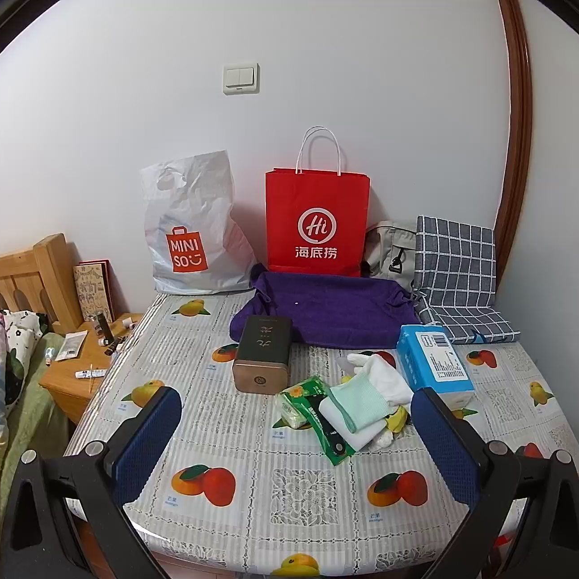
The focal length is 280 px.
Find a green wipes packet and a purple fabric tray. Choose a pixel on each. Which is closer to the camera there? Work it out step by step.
Green wipes packet: at (300, 400), depth ~ 36.3 cm
Purple fabric tray: at (332, 311), depth ~ 58.7 cm
Comparison: 36.3 < 58.7
Closer: green wipes packet
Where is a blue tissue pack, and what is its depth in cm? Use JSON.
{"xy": [426, 354], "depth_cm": 40.7}
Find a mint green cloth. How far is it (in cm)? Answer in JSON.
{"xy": [359, 402], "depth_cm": 32.4}
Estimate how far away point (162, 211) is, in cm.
48.5
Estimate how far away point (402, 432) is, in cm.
34.9
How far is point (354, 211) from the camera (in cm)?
57.3
